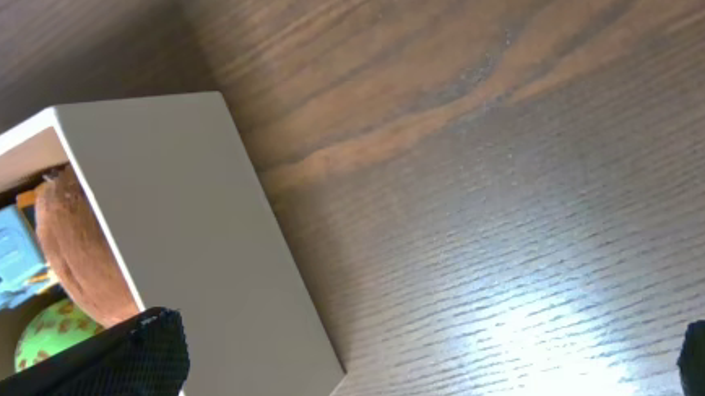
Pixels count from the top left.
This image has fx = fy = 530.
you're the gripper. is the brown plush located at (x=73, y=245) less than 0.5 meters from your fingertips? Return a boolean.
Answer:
True
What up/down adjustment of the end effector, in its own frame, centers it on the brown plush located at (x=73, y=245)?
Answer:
Down by 0.061 meters
